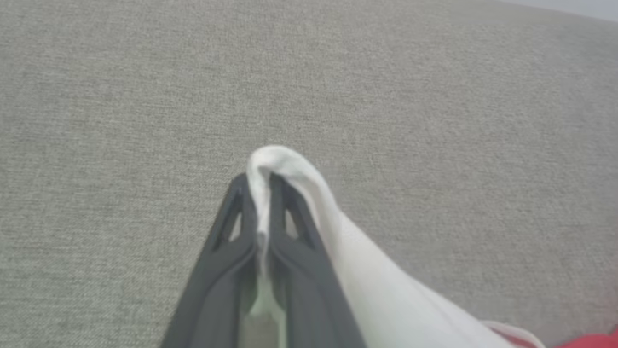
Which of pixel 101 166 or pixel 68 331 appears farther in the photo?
pixel 101 166

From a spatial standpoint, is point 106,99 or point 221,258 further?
point 106,99

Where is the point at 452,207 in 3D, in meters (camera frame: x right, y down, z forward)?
(0.070, 0.016, 0.211)

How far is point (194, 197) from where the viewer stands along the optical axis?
18.4 cm

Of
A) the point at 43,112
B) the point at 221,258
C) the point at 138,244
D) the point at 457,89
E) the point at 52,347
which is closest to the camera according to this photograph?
the point at 221,258

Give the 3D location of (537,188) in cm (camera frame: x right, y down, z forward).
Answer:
(12.3, 0.7, 23.2)

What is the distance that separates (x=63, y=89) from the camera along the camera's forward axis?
207mm

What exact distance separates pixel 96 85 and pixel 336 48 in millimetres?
152

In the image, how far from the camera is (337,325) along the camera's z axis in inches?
2.62

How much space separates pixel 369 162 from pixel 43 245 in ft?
0.495

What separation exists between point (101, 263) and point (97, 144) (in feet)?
0.201

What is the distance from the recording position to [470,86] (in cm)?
28.0

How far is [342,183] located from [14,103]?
0.544ft

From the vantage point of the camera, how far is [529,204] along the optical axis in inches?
8.82

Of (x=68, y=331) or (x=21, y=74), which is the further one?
(x=21, y=74)

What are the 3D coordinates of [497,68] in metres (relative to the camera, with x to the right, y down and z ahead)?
(0.135, -0.076, 0.303)

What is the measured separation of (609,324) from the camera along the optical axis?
193 mm

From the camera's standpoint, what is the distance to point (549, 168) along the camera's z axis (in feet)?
0.801

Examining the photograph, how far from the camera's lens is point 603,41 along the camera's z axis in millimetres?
386

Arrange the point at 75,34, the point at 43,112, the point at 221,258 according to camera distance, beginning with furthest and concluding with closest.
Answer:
the point at 75,34 > the point at 43,112 > the point at 221,258

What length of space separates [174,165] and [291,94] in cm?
8.2

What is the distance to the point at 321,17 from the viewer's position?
308 millimetres

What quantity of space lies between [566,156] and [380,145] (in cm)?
11.8
